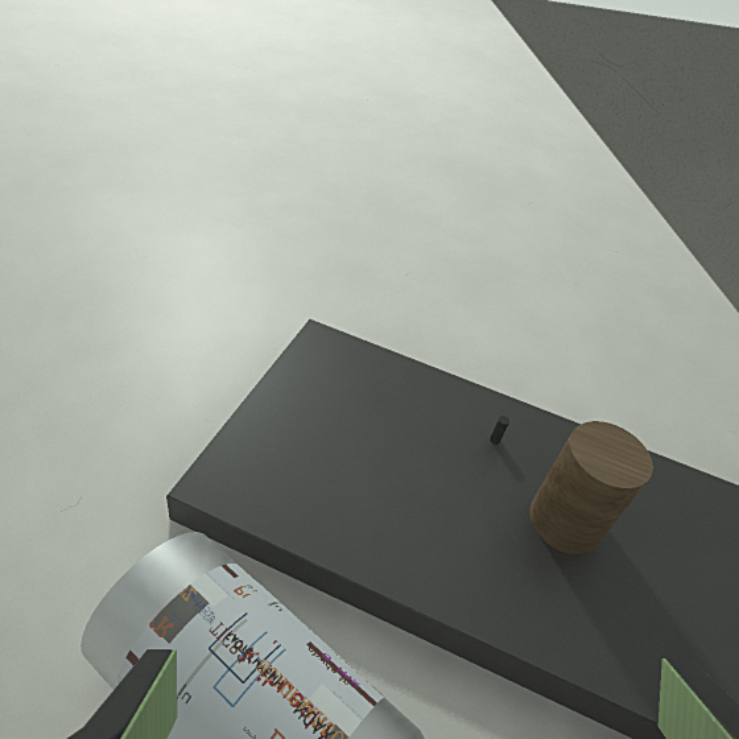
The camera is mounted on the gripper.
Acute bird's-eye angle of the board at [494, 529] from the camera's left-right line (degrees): 22
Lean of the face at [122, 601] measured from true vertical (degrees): 62
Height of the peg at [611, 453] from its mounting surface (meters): 0.041
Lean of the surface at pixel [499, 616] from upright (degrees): 90
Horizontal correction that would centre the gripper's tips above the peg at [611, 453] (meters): 0.112
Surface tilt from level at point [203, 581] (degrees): 18
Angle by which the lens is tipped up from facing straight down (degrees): 46
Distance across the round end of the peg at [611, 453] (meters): 0.028
